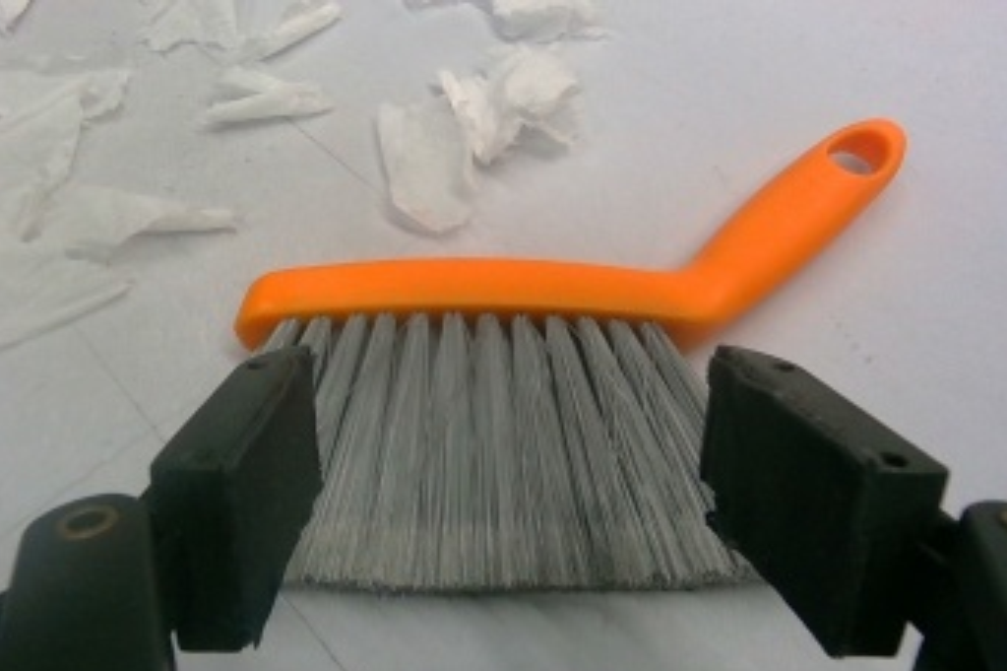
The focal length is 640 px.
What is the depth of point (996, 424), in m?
0.161
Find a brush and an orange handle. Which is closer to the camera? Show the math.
Brush: pixel (512, 394), depth ≈ 14.6 cm
Orange handle: pixel (822, 190), depth ≈ 18.0 cm
Comparison: 14.6 < 18.0
Answer: brush
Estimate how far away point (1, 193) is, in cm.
19.1
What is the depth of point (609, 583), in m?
0.129
